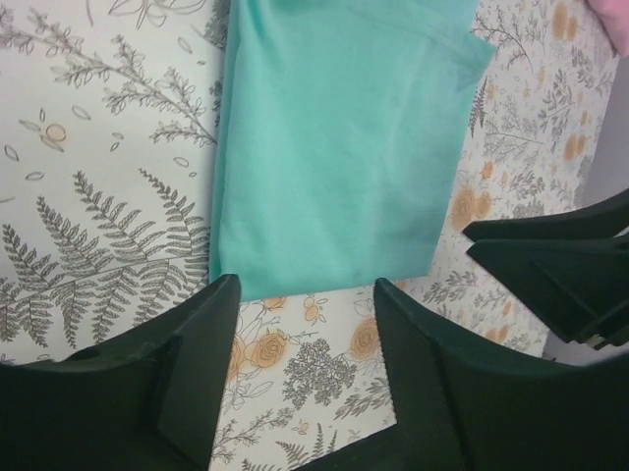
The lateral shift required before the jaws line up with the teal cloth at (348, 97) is 2.8 centimetres right.
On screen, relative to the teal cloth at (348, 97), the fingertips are lower.
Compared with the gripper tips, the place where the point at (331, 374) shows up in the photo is lower.
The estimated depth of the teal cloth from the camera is 25.4 centimetres.
